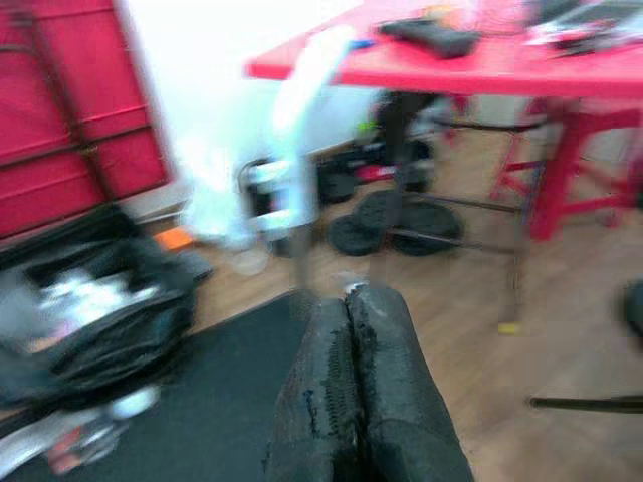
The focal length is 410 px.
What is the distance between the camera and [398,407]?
63 mm

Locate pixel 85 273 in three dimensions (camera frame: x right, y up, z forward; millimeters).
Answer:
(-603, -86, 1031)

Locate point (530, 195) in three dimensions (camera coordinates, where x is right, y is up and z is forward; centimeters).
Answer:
(58.7, 12.6, 116.8)

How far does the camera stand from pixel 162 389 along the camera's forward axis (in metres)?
1.019

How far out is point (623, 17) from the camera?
83.0cm

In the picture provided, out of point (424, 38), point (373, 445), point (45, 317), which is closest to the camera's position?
point (373, 445)

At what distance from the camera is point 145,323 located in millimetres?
974

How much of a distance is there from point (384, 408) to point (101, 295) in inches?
43.70

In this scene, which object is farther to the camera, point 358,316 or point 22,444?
point 22,444

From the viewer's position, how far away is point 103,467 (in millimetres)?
888

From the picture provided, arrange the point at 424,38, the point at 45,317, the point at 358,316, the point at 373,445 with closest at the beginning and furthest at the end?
the point at 373,445, the point at 358,316, the point at 424,38, the point at 45,317

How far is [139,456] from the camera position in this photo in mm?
902

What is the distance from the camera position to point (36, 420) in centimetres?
96.0

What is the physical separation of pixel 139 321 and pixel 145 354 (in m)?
0.080

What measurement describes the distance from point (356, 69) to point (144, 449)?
0.928 metres

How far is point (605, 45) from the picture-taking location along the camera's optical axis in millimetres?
758

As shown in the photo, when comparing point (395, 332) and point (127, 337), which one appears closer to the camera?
point (395, 332)

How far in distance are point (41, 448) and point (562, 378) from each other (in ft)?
4.033

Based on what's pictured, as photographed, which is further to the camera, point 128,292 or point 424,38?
point 128,292

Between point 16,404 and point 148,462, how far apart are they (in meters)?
0.291

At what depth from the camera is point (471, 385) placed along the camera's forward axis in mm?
1009

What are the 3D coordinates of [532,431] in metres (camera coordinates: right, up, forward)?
(0.467, -0.431, 0.918)

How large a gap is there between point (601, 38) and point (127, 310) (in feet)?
3.704
